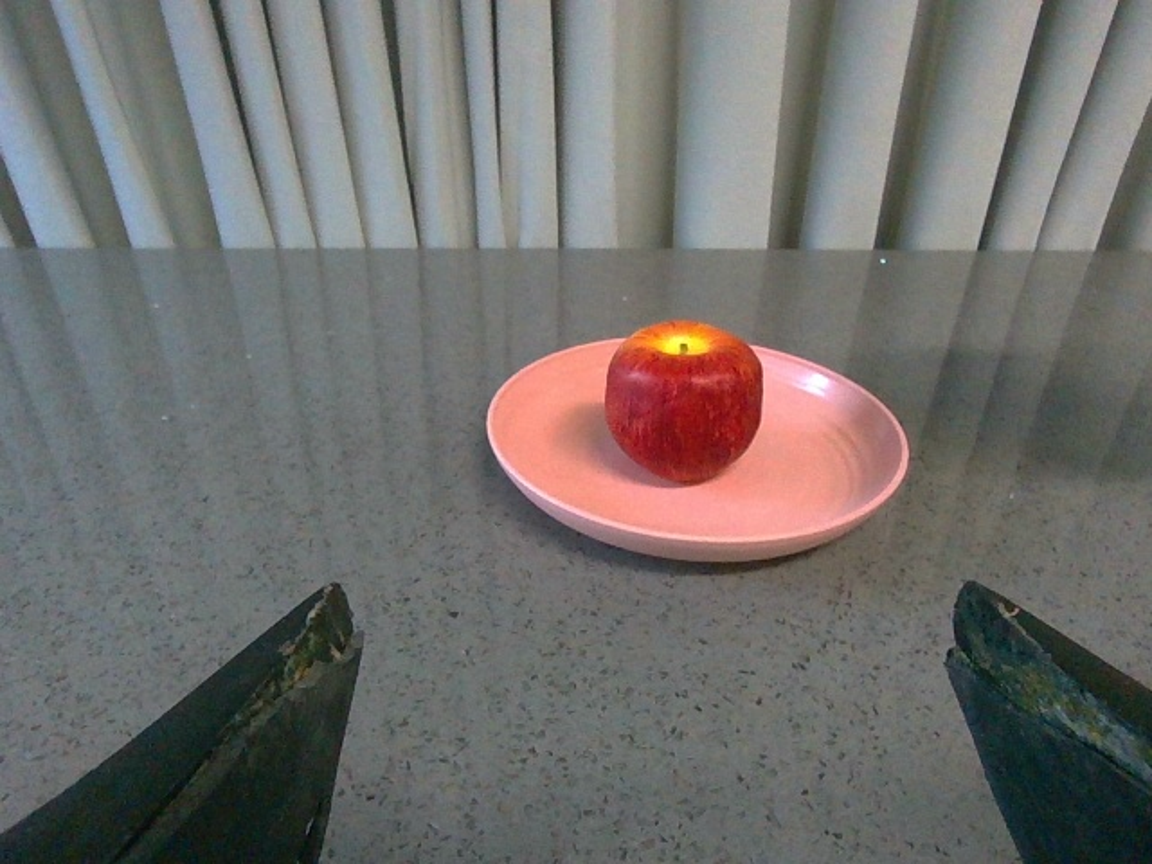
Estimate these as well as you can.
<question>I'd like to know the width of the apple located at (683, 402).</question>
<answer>6.9 cm</answer>
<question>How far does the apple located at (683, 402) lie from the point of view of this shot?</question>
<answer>29.8 cm</answer>
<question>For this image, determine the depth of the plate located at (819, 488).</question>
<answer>33.0 cm</answer>
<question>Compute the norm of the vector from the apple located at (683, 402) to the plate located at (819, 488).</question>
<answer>8.4 cm</answer>
